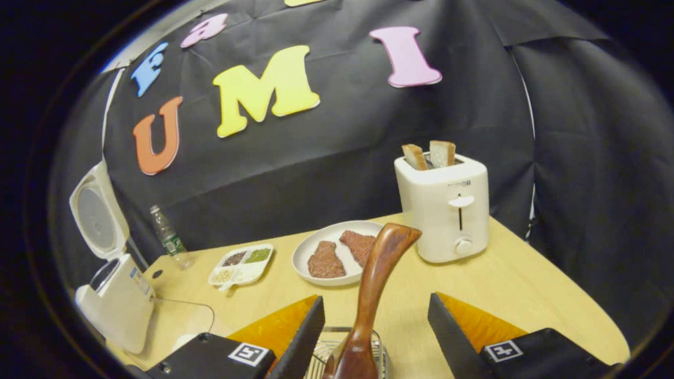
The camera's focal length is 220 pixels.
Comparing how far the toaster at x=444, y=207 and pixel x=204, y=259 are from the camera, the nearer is the toaster at x=444, y=207.
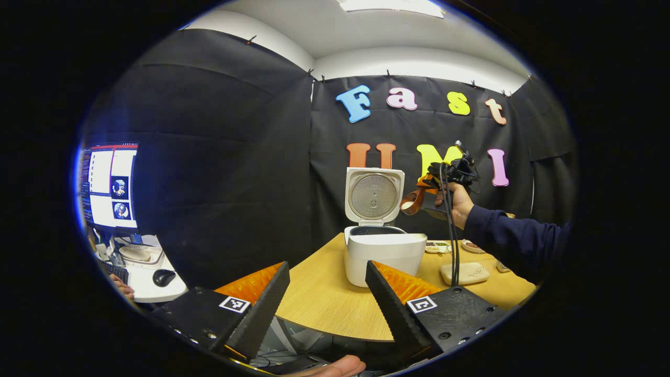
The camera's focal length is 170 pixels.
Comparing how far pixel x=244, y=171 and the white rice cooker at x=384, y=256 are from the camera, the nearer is the white rice cooker at x=384, y=256.
